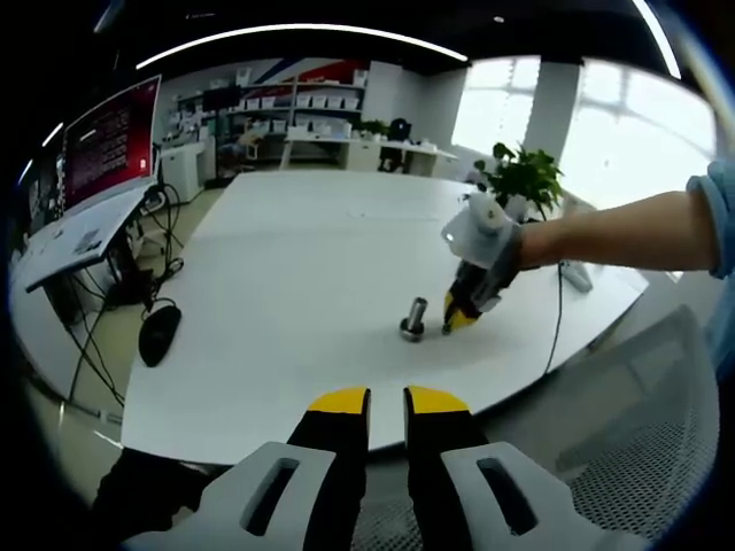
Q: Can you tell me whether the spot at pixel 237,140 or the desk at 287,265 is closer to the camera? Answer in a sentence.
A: In the depth comparison of the spot at pixel 237,140 and the desk at 287,265, the closer one is the desk at 287,265.
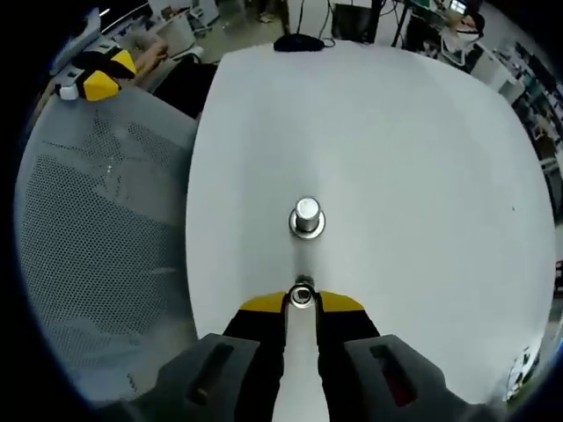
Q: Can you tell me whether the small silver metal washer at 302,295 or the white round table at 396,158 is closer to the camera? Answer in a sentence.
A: In the depth comparison of the small silver metal washer at 302,295 and the white round table at 396,158, the closer one is the small silver metal washer.
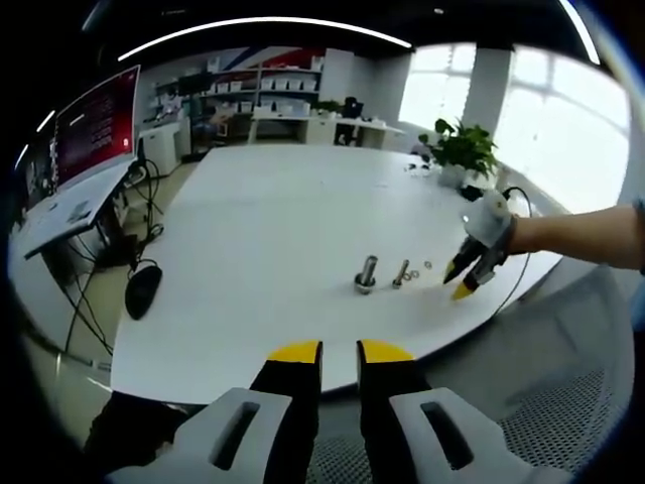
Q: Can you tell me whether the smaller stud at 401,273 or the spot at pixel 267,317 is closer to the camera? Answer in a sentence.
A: In the depth comparison of the smaller stud at 401,273 and the spot at pixel 267,317, the closer one is the spot at pixel 267,317.
